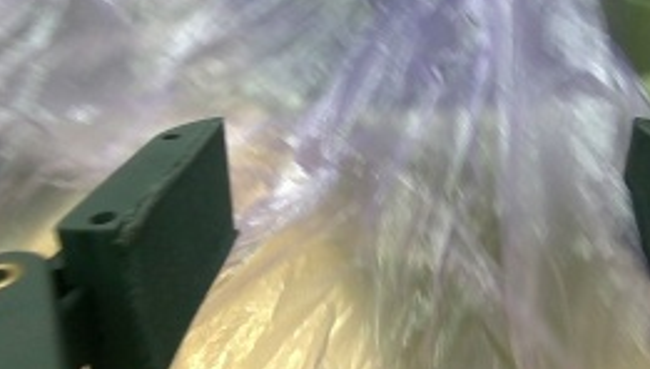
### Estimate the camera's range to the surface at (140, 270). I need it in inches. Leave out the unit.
2.9

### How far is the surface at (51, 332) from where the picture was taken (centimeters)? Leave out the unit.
6.1

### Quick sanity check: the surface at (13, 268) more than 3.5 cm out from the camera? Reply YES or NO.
YES.

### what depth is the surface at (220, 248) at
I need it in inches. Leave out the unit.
4.0

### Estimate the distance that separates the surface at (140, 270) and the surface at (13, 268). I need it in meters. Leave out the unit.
0.015

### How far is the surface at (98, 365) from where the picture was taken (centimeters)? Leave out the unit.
7.9

